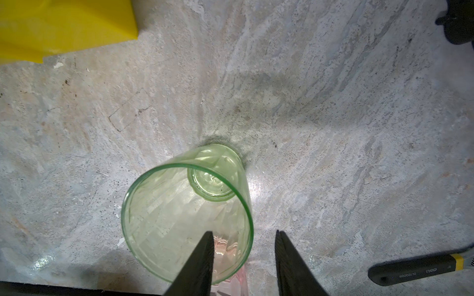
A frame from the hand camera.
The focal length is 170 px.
In the wrist camera image, the vertical offset of the yellow bin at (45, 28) from the gripper's pointing line is 10.3 centimetres up.
Horizontally, the green cup is offset from the gripper to the left.
Looking down the gripper's axis, the fingertips are behind the green cup by 7.8 centimetres.
The arm's lateral step to align the jaws with the yellow bin is 13.4 centimetres to the left.
